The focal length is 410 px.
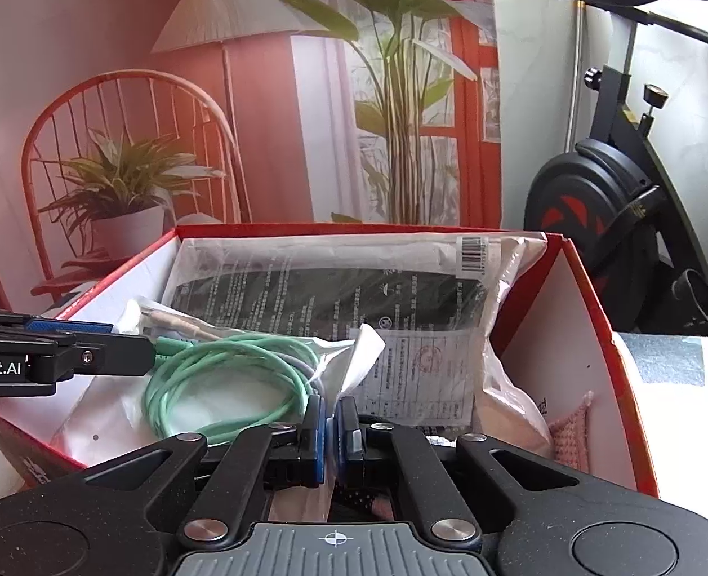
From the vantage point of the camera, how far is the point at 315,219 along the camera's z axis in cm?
76.4

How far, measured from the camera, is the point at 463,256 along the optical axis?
22.8 cm

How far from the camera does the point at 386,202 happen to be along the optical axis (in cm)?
77.7

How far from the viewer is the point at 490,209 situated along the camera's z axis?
83.0 centimetres

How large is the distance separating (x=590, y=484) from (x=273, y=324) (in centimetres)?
20.5

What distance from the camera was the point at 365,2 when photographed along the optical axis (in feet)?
1.96

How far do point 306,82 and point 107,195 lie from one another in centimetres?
39.7

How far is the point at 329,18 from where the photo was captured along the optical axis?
1.962 feet

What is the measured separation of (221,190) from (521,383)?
23.95 inches

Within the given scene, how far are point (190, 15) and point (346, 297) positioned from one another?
1.951 ft

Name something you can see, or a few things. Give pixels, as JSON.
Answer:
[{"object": "coiled green cable", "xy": [216, 376]}]

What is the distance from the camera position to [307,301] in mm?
249

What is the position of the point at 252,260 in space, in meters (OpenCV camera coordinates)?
(-0.070, -0.020, 0.285)

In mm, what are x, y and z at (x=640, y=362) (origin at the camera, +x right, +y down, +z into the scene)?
(273, 66, 328)

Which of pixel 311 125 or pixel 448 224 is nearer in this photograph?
pixel 311 125

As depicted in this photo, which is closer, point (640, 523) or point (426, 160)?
point (640, 523)

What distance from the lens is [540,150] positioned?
3.766 feet

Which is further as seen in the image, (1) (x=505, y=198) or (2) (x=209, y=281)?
(1) (x=505, y=198)
